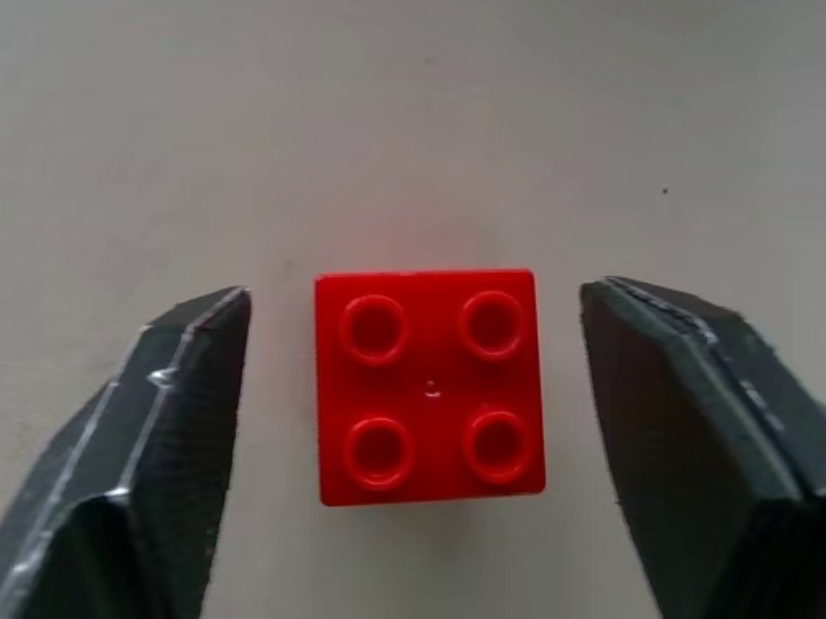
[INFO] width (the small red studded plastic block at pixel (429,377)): 1.3 in.
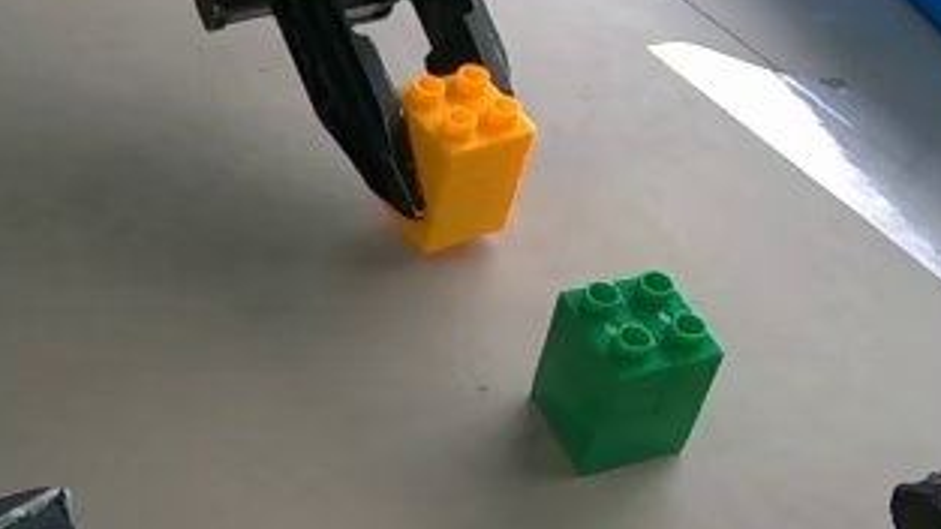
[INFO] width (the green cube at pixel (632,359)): 2.0 in.
